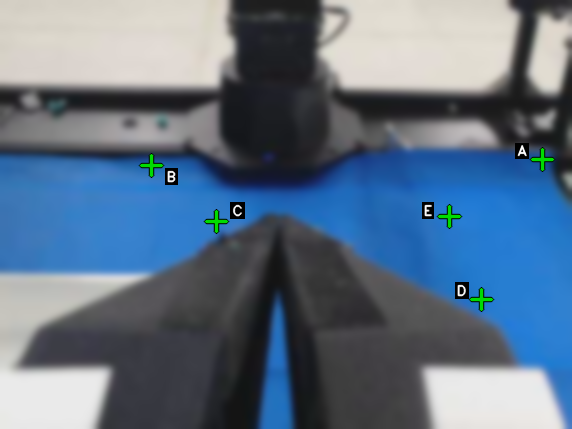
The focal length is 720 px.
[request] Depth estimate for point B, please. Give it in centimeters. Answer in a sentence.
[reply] The estimated depth of point B from the camera is 76.9 cm.
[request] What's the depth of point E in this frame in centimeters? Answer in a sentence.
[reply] Measured from the camera, point E is 70.6 cm away.
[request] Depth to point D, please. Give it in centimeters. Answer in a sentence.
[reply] In this image, the depth of point D is roughly 12.6 cm.
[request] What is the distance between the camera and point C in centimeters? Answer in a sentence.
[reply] Relative to the camera, point C sits at a depth of 68.5 cm.
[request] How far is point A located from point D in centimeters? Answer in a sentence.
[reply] Point A and point D are 71.3 cm apart.
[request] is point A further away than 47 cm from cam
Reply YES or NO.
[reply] YES
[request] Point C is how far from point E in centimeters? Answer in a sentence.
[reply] Measured in 3D, the distance from point E to point C is 22.8 cm.
